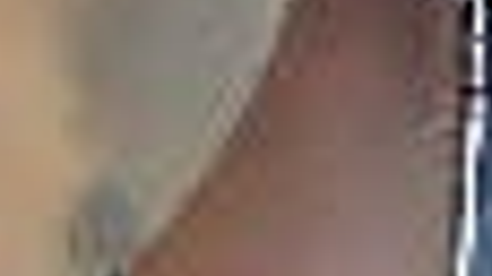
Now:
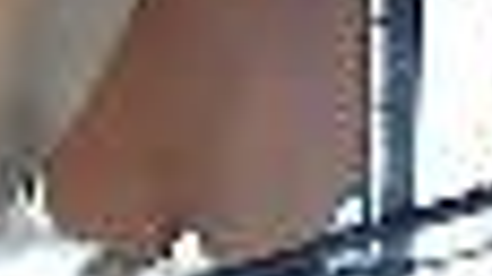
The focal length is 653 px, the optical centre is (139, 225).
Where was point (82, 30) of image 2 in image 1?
[184, 137]
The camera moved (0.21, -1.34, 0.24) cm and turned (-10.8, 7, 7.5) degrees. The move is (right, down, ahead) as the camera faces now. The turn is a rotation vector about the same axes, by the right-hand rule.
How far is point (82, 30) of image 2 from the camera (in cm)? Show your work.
Same point in image 1: (184, 137)
Lens distortion: too large to triangulate
Depth ~ 44.3 cm
